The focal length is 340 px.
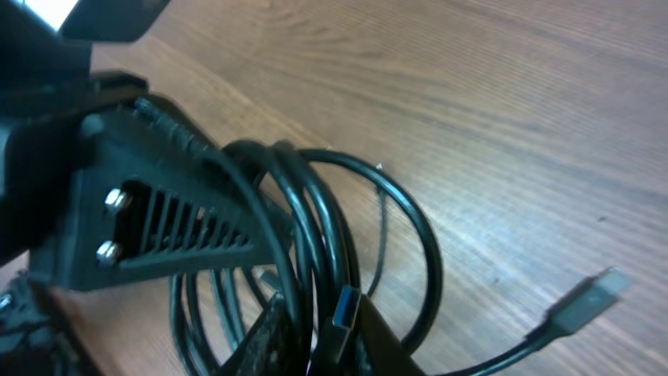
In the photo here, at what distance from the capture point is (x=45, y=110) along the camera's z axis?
0.303ft

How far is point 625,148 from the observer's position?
0.285 meters

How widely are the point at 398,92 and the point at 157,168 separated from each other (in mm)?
302

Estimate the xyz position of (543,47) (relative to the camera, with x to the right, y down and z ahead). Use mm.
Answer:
(207, -135, 327)

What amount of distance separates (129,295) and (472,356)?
385 mm

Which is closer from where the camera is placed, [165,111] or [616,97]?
[165,111]

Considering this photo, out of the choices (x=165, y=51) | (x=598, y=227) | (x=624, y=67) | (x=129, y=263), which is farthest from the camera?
(x=165, y=51)

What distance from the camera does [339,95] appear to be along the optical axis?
385 millimetres

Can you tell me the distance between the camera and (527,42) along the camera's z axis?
333 mm

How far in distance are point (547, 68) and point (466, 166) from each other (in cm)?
12.2

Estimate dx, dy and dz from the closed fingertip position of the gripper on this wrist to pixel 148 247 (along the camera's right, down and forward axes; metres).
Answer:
(-0.067, -0.012, 0.029)

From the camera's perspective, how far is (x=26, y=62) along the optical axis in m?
0.111

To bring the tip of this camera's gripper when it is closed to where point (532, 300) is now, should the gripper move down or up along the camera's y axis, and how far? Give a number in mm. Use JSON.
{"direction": "down", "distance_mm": 60}

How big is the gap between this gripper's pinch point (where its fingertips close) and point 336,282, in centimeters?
0.8

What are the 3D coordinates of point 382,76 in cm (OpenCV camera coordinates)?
(5.7, -12.1, 37.4)

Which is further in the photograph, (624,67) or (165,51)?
(165,51)

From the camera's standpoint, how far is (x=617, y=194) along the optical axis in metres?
0.279

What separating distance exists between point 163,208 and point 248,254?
0.035m

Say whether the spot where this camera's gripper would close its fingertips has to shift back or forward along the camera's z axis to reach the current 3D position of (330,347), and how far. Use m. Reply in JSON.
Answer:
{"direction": "back", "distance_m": 0.019}

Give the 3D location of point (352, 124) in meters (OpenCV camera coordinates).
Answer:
(0.023, -0.067, 0.371)

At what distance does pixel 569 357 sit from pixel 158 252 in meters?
0.306

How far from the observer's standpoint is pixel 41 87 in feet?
0.347

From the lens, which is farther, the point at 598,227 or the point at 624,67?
the point at 624,67

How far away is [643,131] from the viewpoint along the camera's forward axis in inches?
11.19

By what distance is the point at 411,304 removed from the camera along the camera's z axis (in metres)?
0.307

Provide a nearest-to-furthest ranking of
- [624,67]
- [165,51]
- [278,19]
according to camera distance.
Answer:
[624,67] → [278,19] → [165,51]

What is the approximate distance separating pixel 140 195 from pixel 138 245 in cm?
2.0
